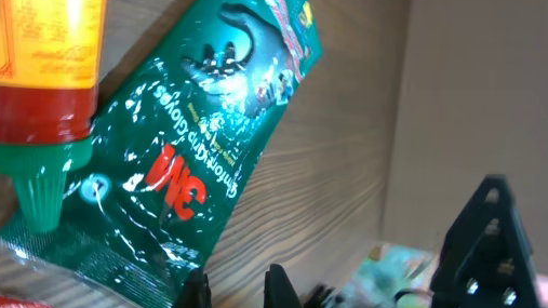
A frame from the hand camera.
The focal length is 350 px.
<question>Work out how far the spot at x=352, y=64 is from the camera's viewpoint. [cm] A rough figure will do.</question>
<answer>52 cm</answer>
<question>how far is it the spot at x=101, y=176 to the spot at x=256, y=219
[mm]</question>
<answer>192 mm</answer>
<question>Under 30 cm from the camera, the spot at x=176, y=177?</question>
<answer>yep</answer>
